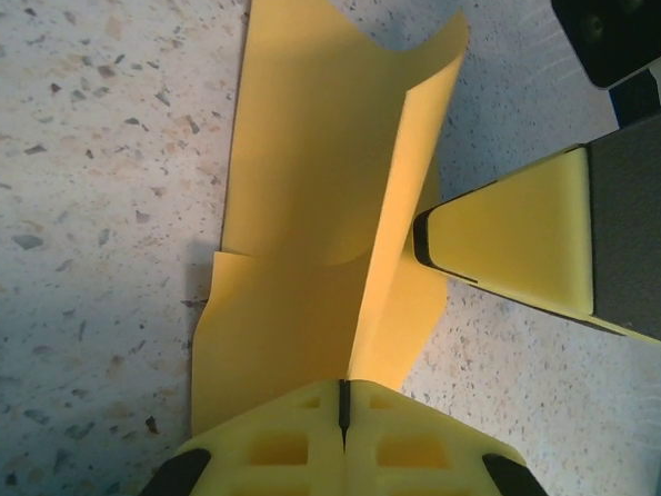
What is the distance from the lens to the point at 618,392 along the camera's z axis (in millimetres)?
295

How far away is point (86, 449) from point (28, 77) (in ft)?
0.234

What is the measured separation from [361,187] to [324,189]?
0.013 m

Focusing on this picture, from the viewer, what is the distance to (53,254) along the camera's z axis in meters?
0.081

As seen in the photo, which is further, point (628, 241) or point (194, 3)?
point (194, 3)

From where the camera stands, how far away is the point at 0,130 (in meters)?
0.079

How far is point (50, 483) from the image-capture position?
0.075 metres

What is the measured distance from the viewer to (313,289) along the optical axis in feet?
0.392

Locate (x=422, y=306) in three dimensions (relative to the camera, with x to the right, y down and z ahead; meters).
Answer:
(0.033, 0.021, 0.152)

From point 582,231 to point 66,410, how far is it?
10.4cm

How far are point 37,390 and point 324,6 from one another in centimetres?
13.9

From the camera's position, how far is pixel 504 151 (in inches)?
9.33

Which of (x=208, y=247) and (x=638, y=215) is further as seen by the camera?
(x=208, y=247)

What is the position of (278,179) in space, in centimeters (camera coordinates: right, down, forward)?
(-1.4, -1.9, 12.1)

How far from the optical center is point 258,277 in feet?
0.363

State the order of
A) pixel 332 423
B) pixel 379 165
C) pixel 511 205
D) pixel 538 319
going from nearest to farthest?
pixel 332 423 < pixel 511 205 < pixel 379 165 < pixel 538 319

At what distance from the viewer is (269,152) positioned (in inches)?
4.73

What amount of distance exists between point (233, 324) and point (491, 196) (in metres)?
0.067

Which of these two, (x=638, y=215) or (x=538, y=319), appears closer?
(x=638, y=215)

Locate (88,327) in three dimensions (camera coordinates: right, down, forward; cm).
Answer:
(-4.6, 1.5, 8.3)

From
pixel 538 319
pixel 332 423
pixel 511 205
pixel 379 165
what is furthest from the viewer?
pixel 538 319

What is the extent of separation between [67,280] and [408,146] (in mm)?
76

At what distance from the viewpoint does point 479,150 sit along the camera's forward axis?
214mm
